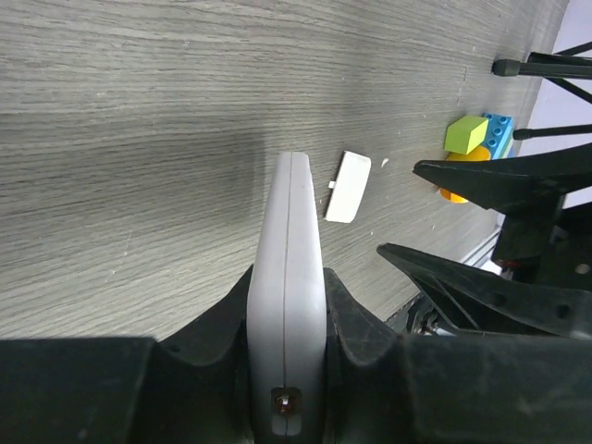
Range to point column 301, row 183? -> 13.8 cm
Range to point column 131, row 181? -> 15.9 cm
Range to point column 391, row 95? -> 29.4 cm
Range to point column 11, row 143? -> 12.3 cm
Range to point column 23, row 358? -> 3.4 cm
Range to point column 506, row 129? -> 45.9 cm
